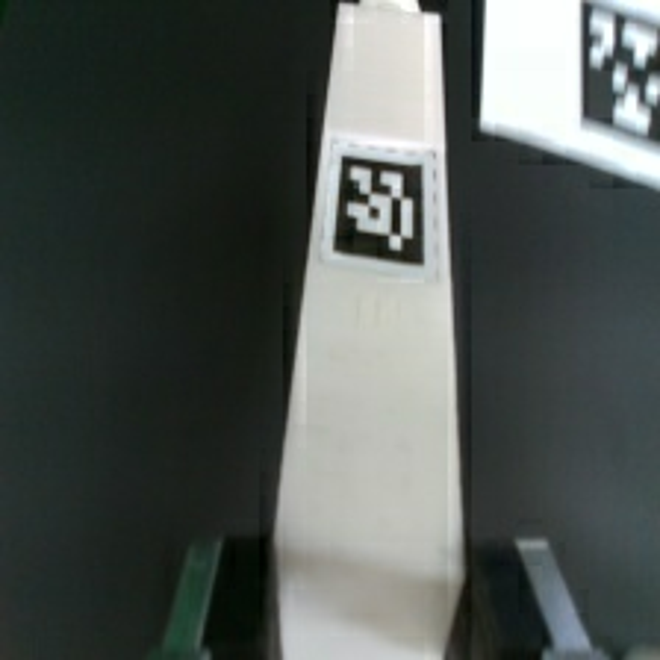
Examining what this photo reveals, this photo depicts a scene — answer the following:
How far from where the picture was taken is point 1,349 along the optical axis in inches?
7.80

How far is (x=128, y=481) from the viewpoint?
193 mm

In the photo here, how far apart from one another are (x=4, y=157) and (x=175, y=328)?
0.09 metres

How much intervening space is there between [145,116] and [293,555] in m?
0.19

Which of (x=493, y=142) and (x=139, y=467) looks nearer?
(x=139, y=467)

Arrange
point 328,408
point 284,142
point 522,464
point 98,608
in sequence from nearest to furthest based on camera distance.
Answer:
point 328,408, point 98,608, point 522,464, point 284,142

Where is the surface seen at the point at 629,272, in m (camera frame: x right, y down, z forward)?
(0.141, -0.014, 0.224)

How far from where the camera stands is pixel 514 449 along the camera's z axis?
20.5 centimetres

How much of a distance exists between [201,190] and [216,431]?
0.07 m

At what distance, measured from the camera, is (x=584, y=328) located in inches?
8.58

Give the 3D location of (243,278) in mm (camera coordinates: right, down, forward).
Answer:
(-42, -12, 211)

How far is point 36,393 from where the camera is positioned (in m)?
0.20

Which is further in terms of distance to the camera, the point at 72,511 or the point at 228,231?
the point at 228,231

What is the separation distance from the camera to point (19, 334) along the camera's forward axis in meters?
0.20

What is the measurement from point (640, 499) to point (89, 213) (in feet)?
0.84

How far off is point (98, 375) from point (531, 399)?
0.623 ft

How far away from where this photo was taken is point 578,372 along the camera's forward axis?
21.4 cm

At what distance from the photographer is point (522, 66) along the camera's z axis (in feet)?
0.80

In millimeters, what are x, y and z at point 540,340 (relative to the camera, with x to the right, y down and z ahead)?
(95, 4, 215)

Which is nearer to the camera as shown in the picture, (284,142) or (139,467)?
(139,467)

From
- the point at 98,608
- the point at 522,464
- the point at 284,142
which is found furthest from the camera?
the point at 284,142

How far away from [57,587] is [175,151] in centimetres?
11.6

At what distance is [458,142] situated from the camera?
232 mm
